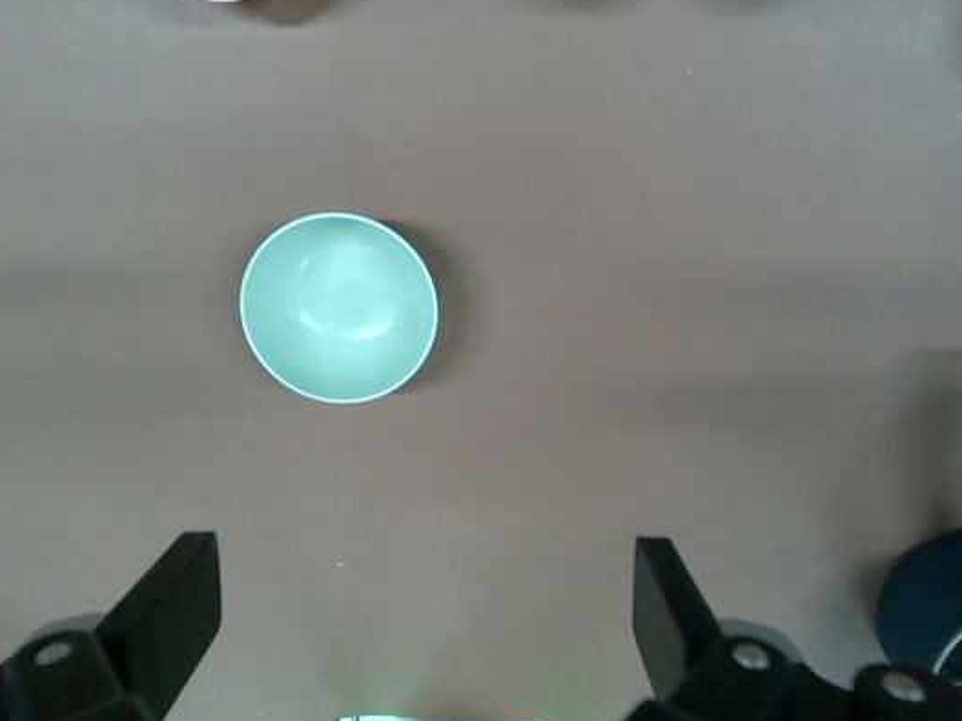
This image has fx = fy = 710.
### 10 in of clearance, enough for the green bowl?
Yes.

